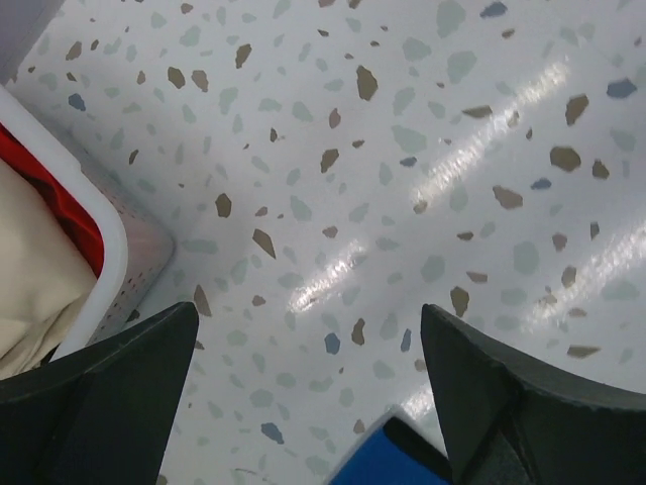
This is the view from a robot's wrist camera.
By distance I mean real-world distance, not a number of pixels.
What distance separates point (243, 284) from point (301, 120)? 5.2 in
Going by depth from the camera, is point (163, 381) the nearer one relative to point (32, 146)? yep
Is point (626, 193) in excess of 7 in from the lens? yep
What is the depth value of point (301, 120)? 11.4 in
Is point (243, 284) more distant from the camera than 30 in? nope
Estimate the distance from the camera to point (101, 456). 3.3 in
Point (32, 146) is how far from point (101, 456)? 8.4 in
